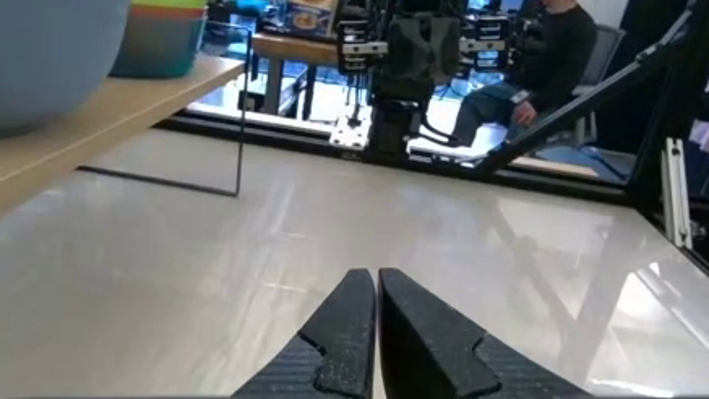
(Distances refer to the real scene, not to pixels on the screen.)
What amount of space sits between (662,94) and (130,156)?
720mm

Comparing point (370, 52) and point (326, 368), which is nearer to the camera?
point (326, 368)

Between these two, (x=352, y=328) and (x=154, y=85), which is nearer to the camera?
(x=352, y=328)

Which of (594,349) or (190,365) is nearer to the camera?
(190,365)

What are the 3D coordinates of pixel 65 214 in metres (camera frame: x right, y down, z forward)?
(-0.285, 0.015, 0.501)

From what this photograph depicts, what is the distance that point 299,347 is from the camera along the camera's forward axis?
7.1 centimetres

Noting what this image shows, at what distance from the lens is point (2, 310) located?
0.357m

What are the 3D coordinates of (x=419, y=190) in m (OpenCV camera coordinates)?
(0.086, -0.012, 0.721)

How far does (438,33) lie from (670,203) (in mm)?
404

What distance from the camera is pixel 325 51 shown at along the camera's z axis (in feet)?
6.869

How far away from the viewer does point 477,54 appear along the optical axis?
0.590m

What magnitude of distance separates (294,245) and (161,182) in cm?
20.1

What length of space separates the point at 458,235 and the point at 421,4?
263mm

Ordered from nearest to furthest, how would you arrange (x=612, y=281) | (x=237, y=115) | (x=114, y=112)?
(x=114, y=112) → (x=612, y=281) → (x=237, y=115)

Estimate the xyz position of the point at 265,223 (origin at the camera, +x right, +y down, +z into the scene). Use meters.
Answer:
(-0.095, 0.025, 0.549)

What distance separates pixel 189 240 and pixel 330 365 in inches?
17.81

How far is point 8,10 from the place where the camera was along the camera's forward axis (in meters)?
0.193

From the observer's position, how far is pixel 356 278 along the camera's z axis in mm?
99

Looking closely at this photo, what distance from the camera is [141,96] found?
0.349m

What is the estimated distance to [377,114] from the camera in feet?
2.460

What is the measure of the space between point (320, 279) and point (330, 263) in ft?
0.109

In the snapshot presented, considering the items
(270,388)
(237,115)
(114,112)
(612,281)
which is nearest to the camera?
(270,388)

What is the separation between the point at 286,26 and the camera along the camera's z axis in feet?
7.855
